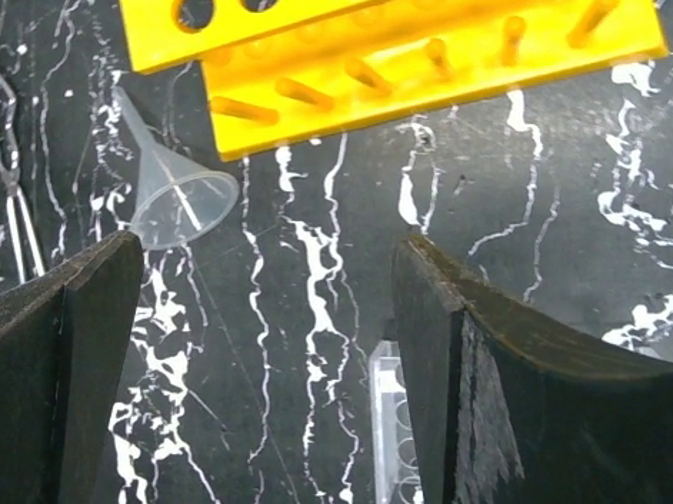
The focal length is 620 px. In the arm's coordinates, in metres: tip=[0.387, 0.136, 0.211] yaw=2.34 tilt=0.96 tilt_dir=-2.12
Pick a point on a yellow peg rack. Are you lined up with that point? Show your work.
Yellow peg rack: at (353, 37)
Going straight down, the gripper lands at: (398, 218)
Gap right in the image ≈ -0.019 m
Gap up in the image ≈ 0.095 m
Image right, in the arm's axes = (cos(yaw), sin(yaw)) = (cos(2.34), sin(2.34)) = (-0.696, 0.718)
Image up, in the arm's axes = (-sin(yaw), cos(yaw)) = (-0.718, -0.696)
Move = gap right × image right + gap up × image up = -0.019 × (-0.696, 0.718) + 0.095 × (-0.718, -0.696) = (-0.055, -0.080) m
Target = tip + move = (0.387, 0.136) + (-0.055, -0.080) = (0.332, 0.056) m
Distance to move = √((-0.055)² + (-0.080)²) = 0.097 m
Lined up (within 0.02 m)? 0.097 ≥ 0.02, so no
